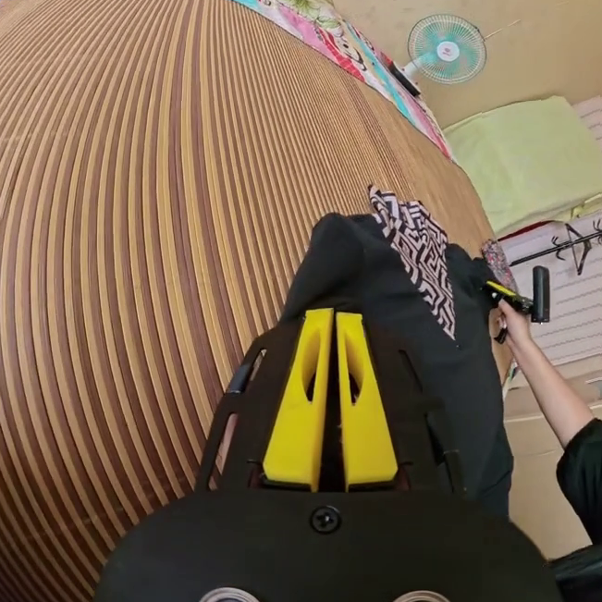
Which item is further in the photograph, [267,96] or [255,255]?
[267,96]

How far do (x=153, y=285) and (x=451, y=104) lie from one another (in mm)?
2463

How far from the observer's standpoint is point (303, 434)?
6.9 centimetres

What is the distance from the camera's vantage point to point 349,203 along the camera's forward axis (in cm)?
29.0

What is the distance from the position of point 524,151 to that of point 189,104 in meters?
2.50

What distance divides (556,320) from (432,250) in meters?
2.50

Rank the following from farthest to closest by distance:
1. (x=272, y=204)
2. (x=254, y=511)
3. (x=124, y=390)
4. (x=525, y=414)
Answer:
(x=525, y=414)
(x=272, y=204)
(x=124, y=390)
(x=254, y=511)

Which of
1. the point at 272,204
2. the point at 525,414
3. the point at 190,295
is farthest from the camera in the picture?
the point at 525,414

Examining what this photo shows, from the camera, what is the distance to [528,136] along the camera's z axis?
53.72 inches

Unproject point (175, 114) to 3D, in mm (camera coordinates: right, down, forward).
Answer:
(-104, -147, 167)

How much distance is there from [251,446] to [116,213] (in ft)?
0.46

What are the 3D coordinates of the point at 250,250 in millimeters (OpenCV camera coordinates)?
(-36, -35, 179)

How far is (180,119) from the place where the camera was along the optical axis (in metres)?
0.17

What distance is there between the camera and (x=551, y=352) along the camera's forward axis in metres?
1.71

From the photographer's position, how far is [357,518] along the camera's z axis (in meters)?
0.04

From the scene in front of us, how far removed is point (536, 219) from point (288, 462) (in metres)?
2.57

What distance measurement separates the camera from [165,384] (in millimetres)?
118

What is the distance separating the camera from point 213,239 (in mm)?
162

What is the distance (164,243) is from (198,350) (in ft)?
0.21

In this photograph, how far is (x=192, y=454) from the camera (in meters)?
0.11

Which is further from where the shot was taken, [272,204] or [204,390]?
[272,204]

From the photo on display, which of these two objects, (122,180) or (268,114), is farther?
(268,114)

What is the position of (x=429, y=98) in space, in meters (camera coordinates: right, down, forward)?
(0.917, -1.583, 1.502)
